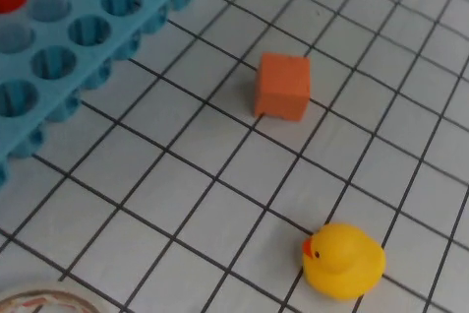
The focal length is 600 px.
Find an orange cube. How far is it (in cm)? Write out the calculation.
Position in the image: (282, 88)
Opposite edges: (278, 117), (287, 55)
Apparent size = sqrt((287 - 278)**2 + (117 - 55)**2) = 63 px
True size ~ 4.6 cm
Distance from the camera = focal length * true size / apparent size = 600 * 4.6 / 63 = 43.8 cm
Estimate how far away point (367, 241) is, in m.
0.371
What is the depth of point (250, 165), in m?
0.415
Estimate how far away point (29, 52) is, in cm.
36.7
